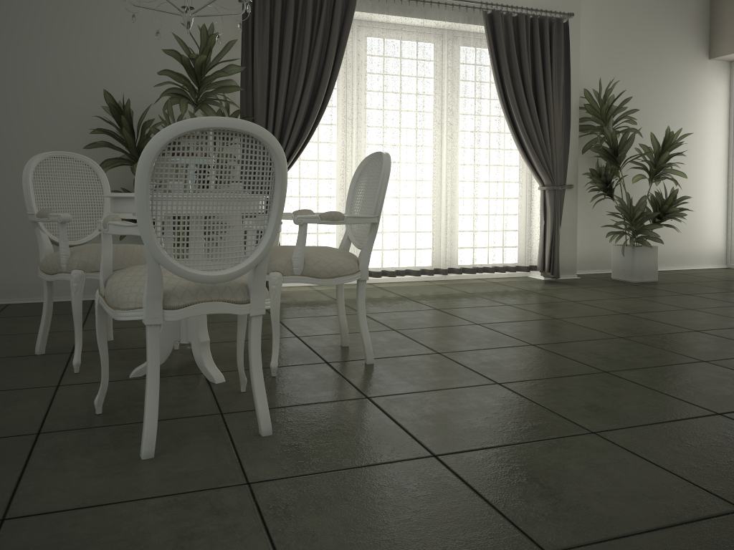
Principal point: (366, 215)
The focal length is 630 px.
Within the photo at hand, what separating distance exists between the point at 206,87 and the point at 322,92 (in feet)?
3.50

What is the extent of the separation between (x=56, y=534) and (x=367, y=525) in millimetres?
747

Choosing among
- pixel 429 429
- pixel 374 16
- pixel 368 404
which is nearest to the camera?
pixel 429 429

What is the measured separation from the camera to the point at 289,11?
523 centimetres

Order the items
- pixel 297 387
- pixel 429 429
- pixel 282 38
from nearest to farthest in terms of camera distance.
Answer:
1. pixel 429 429
2. pixel 297 387
3. pixel 282 38

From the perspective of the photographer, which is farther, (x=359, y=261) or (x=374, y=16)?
(x=374, y=16)

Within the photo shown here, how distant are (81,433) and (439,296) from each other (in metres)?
3.48

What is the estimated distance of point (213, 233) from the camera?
5073mm

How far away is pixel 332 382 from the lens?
2798 mm

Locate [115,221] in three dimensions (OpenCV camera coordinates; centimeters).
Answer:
(-81, 2, 202)

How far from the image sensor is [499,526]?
157 cm

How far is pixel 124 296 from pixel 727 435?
2.11 m

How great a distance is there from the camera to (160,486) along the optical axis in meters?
1.78

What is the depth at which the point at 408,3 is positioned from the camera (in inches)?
231

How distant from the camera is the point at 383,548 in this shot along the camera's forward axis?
1.47m

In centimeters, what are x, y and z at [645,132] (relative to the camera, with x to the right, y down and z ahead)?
(319, -94, 724)

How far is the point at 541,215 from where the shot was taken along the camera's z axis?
243 inches

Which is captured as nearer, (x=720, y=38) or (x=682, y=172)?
(x=682, y=172)

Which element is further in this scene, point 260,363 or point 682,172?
point 682,172

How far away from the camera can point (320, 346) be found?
3.46m

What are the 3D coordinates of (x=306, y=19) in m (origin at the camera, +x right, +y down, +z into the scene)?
(-0.51, -1.63, 5.28)

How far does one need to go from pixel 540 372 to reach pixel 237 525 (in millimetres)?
1805

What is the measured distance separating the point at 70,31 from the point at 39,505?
4171 mm
